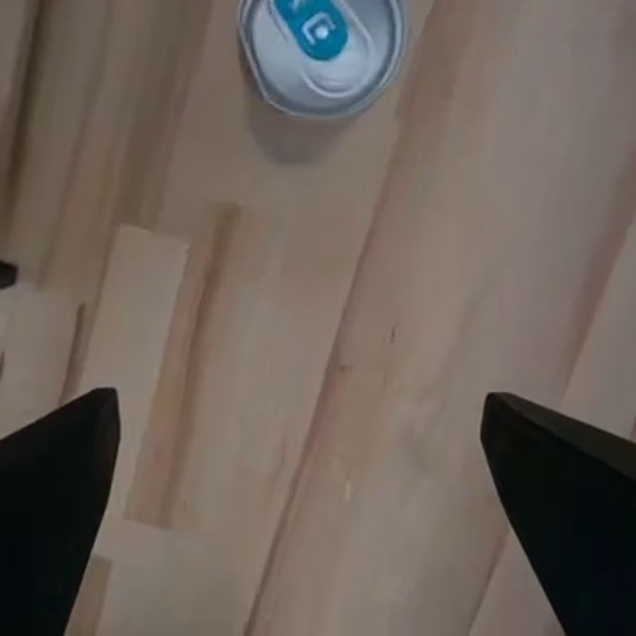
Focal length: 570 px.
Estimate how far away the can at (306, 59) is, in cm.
17.4
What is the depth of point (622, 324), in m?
0.324
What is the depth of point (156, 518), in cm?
35.0
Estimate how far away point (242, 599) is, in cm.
36.1
